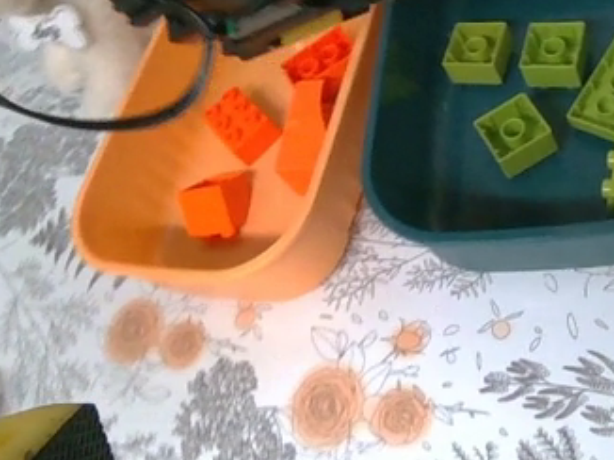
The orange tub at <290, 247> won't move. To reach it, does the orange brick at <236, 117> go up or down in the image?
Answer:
down
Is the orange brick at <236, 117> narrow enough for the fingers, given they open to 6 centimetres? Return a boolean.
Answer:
true
